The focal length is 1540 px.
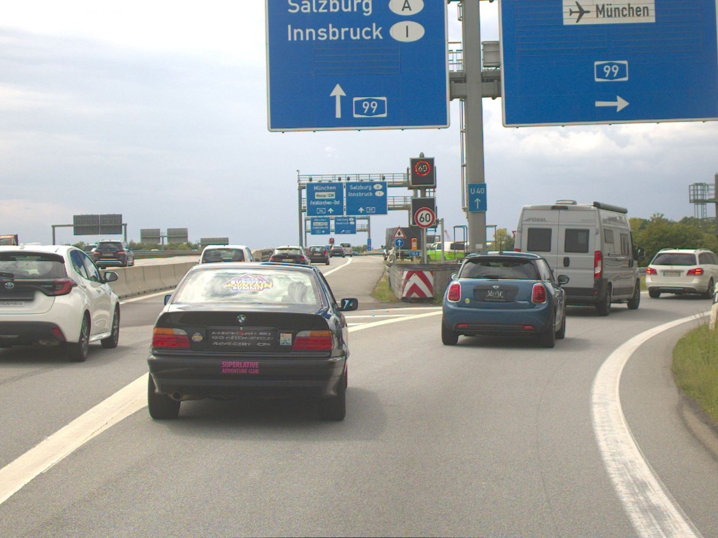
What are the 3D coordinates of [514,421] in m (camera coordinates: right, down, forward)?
(1.35, 1.32, 13.39)

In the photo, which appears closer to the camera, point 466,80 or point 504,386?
point 504,386

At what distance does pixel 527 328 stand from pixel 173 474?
1319cm

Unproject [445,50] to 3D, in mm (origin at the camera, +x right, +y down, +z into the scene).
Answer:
(2729, -6862, 48579)

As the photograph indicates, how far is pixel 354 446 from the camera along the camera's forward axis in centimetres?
1157

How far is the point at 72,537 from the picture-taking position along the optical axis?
801 centimetres

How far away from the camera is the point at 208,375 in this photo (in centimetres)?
1212

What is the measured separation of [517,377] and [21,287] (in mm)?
5928

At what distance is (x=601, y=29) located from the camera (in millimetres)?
48656

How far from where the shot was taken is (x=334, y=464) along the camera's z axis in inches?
419

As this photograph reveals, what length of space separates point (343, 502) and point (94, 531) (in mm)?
1704

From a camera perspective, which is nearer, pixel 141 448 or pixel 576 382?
pixel 141 448

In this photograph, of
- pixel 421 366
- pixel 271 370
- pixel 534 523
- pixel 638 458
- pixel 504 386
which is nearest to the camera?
pixel 534 523

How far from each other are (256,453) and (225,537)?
3.18m

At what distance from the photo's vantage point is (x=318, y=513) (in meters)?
8.72

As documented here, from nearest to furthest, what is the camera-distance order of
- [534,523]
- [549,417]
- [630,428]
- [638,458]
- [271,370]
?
[534,523] → [638,458] → [271,370] → [630,428] → [549,417]

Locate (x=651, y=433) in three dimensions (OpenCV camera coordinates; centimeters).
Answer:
(239, 133, 1255)

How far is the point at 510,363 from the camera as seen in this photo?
20.2m

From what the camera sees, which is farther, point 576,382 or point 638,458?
point 576,382

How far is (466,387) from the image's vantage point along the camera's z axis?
1659 cm

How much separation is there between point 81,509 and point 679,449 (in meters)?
4.84

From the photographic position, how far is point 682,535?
810 centimetres

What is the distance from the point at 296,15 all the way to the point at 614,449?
126 feet
